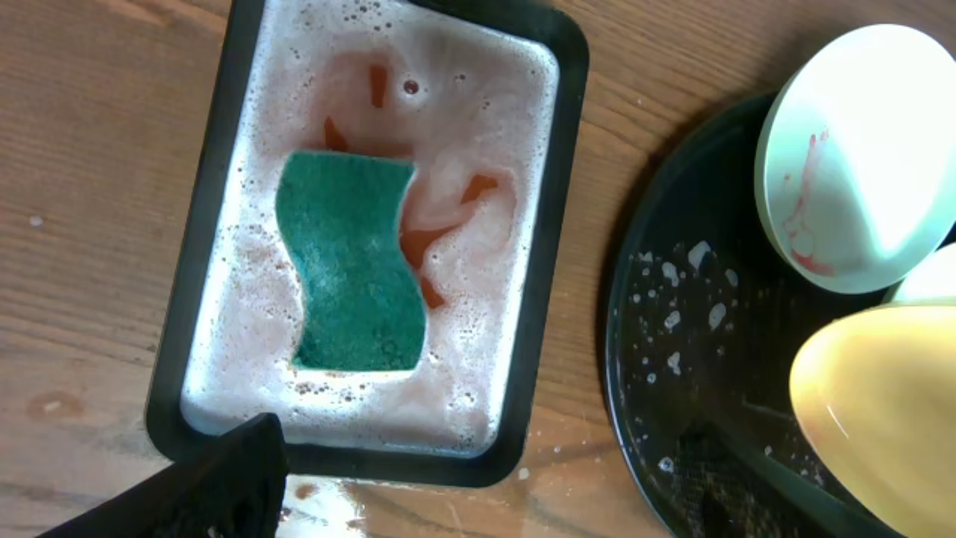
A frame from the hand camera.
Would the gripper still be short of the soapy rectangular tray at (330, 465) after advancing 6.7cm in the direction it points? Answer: Yes.
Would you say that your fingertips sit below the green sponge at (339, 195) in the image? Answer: Yes.
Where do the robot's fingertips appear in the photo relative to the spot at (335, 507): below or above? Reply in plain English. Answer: In the photo, the robot's fingertips are above the spot at (335, 507).
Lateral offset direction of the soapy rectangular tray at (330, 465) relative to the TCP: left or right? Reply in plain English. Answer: To reach the soapy rectangular tray at (330, 465), the hand has to go left.
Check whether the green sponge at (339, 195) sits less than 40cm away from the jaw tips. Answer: Yes.
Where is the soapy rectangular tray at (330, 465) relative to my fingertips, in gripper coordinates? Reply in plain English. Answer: In the end effector's own frame, reaching the soapy rectangular tray at (330, 465) takes a move of 8.2cm to the left, 14.1cm down and 12.0cm forward.
